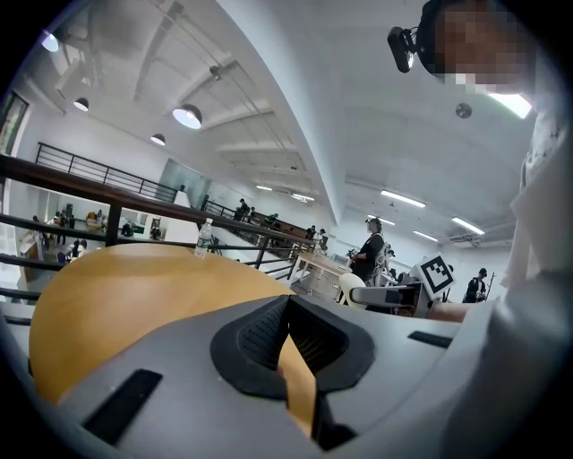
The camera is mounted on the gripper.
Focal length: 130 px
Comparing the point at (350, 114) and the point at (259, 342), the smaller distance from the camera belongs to the point at (259, 342).
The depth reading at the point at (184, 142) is 3.5 metres.
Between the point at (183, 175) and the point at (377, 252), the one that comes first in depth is the point at (377, 252).
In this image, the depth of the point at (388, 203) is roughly 4.5 metres.
